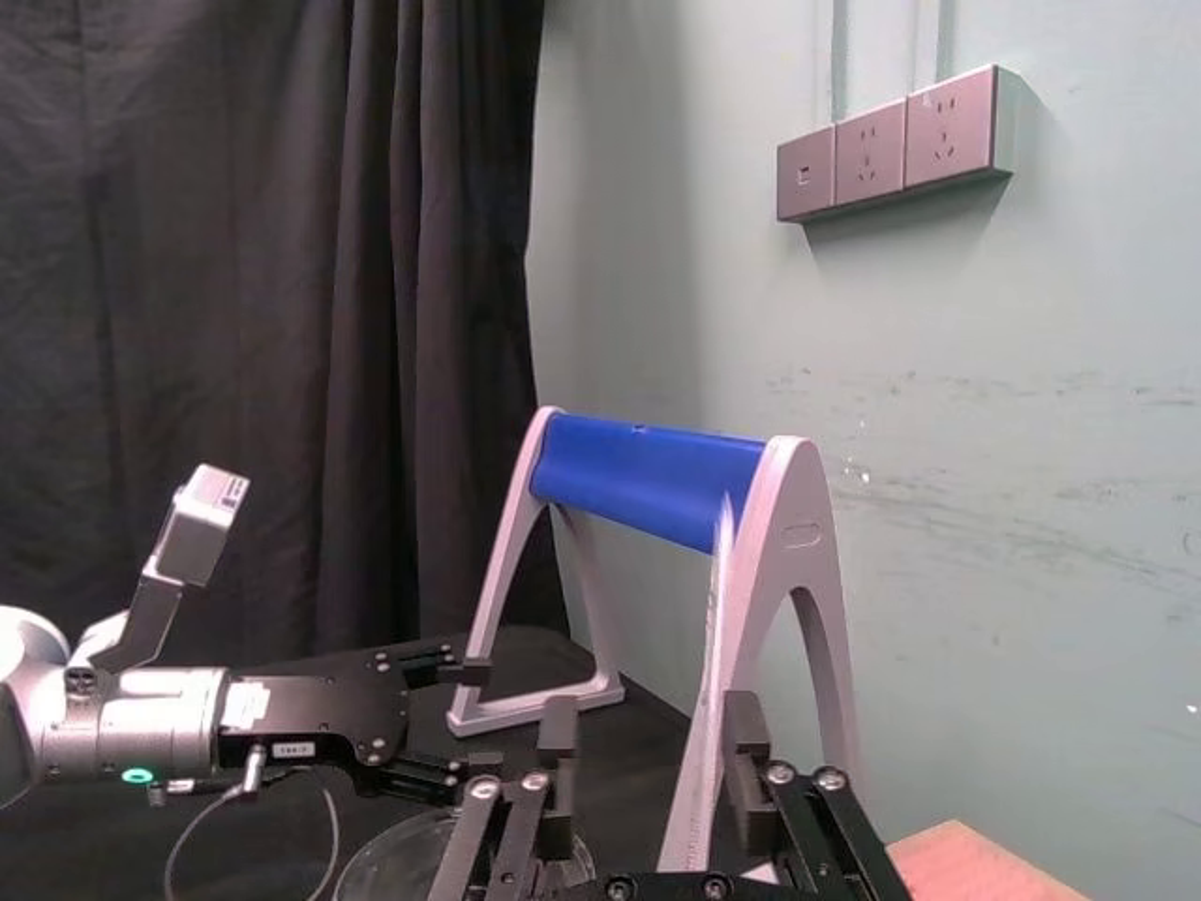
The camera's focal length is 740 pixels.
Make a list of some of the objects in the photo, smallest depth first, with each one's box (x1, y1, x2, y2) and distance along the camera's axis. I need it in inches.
clear plastic bowl: [334, 809, 595, 901]; 11.6 in
blue and white rack: [447, 407, 858, 869]; 18.0 in
wall power socket: [905, 66, 1019, 188]; 25.4 in
wall power socket: [835, 99, 906, 206]; 28.7 in
black curtain: [0, 0, 542, 663]; 44.8 in

